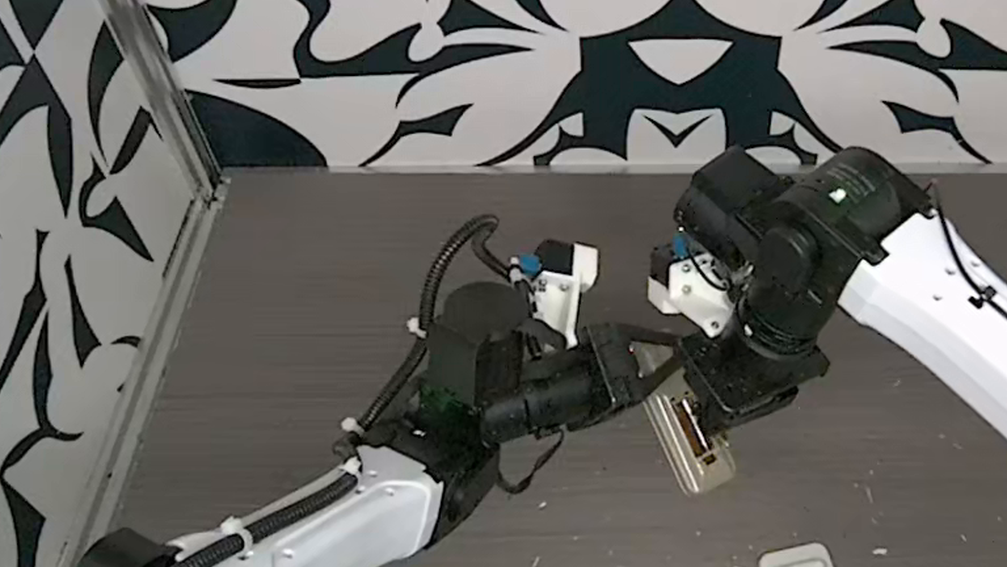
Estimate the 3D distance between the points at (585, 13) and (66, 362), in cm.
65.1
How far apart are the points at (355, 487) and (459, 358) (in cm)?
11.0
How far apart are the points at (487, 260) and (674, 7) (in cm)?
46.2
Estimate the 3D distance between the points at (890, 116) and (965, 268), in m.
0.72
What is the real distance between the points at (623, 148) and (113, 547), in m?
0.87
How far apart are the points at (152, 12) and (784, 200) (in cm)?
85.3
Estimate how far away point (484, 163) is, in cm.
126.4
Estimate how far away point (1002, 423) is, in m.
0.53
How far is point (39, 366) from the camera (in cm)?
95.7
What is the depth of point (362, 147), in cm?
125.4
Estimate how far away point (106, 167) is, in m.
1.07
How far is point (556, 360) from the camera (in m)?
0.74
